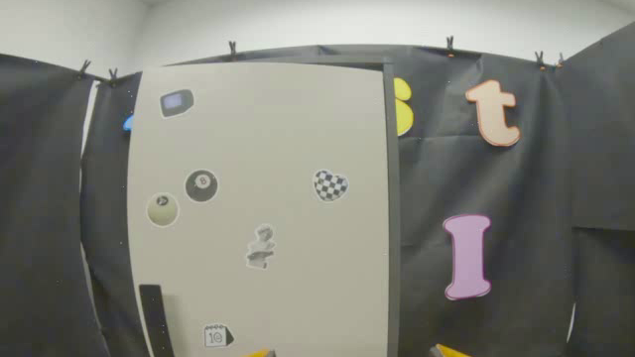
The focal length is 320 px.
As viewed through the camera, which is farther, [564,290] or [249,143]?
[564,290]

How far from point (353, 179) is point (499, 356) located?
3.187ft

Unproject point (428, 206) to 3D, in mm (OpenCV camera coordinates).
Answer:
(344, 95, 954)

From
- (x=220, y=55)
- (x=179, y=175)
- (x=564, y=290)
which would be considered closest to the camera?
(x=179, y=175)

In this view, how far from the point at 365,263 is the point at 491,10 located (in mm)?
1451

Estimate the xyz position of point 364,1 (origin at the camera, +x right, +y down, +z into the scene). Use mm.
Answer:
(183, -928, 1209)

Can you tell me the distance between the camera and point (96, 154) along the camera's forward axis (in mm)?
1062

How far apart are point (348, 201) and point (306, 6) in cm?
124.6

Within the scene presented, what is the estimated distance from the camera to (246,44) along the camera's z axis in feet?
4.009

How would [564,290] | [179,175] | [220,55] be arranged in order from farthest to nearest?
[220,55] > [564,290] > [179,175]

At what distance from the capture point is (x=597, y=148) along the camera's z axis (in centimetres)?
74.2

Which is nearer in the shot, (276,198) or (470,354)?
(276,198)

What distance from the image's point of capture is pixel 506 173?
0.937m

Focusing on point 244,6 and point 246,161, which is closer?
point 246,161

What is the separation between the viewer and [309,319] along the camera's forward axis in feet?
1.343

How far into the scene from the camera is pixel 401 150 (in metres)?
0.995

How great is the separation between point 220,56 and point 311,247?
107.4 centimetres

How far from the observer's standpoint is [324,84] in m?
0.456

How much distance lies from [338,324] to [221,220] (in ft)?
0.783

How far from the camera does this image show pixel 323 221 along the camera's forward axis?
432 mm

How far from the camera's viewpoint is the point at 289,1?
127.3 cm

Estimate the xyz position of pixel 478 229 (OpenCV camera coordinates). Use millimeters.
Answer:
(515, 173, 920)

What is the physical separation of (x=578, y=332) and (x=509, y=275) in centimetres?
39.1
